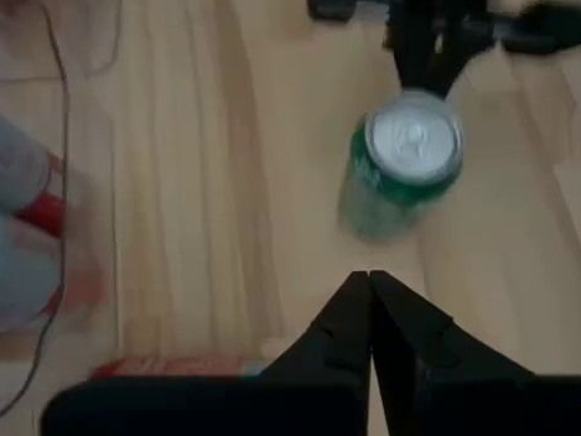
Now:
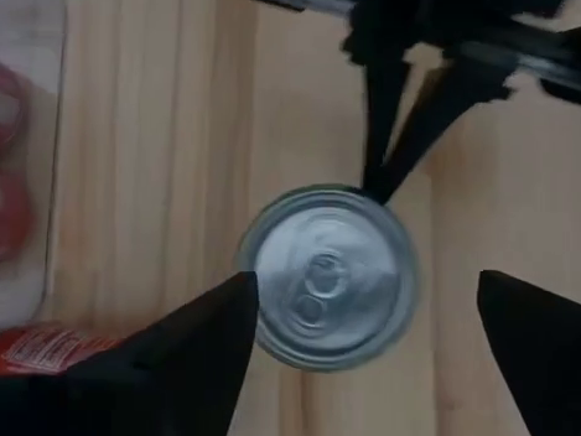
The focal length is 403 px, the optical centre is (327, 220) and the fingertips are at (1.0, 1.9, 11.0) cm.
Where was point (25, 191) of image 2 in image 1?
[94, 258]
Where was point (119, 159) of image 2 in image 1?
[165, 224]
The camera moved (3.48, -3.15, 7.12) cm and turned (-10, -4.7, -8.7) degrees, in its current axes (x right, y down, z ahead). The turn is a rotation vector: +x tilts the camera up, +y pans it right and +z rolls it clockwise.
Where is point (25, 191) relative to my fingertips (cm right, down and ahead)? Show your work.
Match in image 1: (94, 258)
Lens distortion: small
With the camera's turn undone = (94, 258) rotated by (10, 4.7, 8.7) degrees = (137, 156)
Disparity in x = 137 - 25 = 112 px
Pixels from centre = 137 - 327 = -190 px
Depth = (focal length * move right - pixels from centre * move ahead) / disparity = (403 * 3.48 - (-190) * 7.12) / 112 = (1402.44 - (-1352.8)) / 112 = 2755.24 / 112 = 24.6 cm
Right of the camera ~ -18.7 cm
Down from the camera ~ -1.8 cm
From the fingertips = (right, down, depth) - fingertips = (-18.7, -1.8, 24.6) - (1.0, 1.9, 11.0) = (-19.7, -3.7, 13.6) cm
Would closing now pinch that exact spot? no
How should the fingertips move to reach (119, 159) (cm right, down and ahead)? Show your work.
Match in image 1: (165, 224)
Lens distortion: small
With the camera's turn undone = (165, 224) rotated by (10, 4.7, 8.7) degrees = (206, 132)
Disparity in x = 206 - 119 = 87 px
Pixels from centre = 206 - 327 = -121 px
Depth = (focal length * move right - pixels from centre * move ahead) / disparity = (403 * 3.48 - (-121) * 7.12) / 87 = (1402.44 - (-861.52)) / 87 = 2263.96 / 87 = 26.0 cm
Right of the camera = (x - centre x) * depth / focal length = (119 - 327) * 26.0 / 403 = -13.4 cm
Down from the camera = (y - centre y) * depth / focal length = (159 - 220) * 26.0 / 403 = -3.9 cm
From the fingertips = (right, down, depth) - fingertips = (-13.4, -3.9, 26.0) - (1.0, 1.9, 11.0) = (-14.4, -5.8, 15.0) cm
Would closing now pinch that exact spot? no
